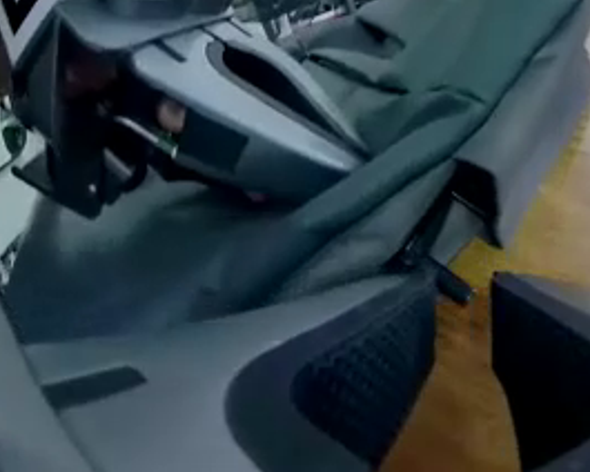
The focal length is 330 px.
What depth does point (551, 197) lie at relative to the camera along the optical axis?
150 millimetres

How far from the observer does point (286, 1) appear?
50.73 inches

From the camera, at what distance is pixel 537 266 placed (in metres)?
0.134

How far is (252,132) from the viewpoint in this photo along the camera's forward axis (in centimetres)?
12.4

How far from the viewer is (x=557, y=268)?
12.7cm

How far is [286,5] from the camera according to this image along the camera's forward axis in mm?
1298

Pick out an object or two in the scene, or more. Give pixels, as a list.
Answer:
- bag (455, 47)
